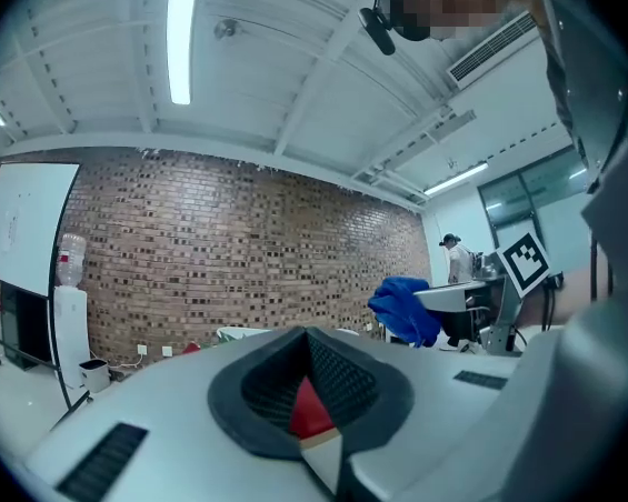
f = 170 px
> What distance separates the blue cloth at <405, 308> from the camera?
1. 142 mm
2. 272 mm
2
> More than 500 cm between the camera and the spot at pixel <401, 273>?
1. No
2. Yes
1
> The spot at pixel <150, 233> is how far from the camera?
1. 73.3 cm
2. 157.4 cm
2
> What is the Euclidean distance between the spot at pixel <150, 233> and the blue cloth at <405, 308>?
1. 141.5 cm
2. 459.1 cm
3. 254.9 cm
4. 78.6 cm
3
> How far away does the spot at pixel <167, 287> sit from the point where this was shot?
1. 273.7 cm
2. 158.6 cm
2
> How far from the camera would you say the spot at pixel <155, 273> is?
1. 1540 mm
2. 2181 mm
1
